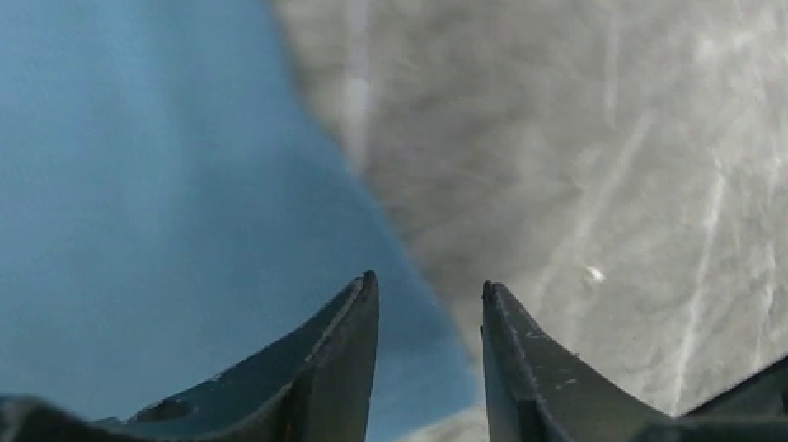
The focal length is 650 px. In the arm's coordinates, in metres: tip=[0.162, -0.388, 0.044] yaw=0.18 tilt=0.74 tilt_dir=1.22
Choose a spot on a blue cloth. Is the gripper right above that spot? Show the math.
Blue cloth: at (144, 205)
Spot straight below the gripper: (385, 254)
Error right in the image ≈ -0.058 m
Error up in the image ≈ 0.019 m
Image right, in the arm's axes = (cos(yaw), sin(yaw)) = (cos(0.18), sin(0.18)) = (0.984, 0.179)
Image up, in the arm's axes = (-sin(yaw), cos(yaw)) = (-0.179, 0.984)
Move = error right × image right + error up × image up = -0.058 × (0.984, 0.179) + 0.019 × (-0.179, 0.984) = (-0.060, 0.008) m
Goal = tip + move = (0.162, -0.388) + (-0.060, 0.008) = (0.102, -0.380) m
Distance to move = √((-0.060)² + 0.008²) = 0.061 m
Lined up (within 0.02 m)? 0.061 ≥ 0.02, so no
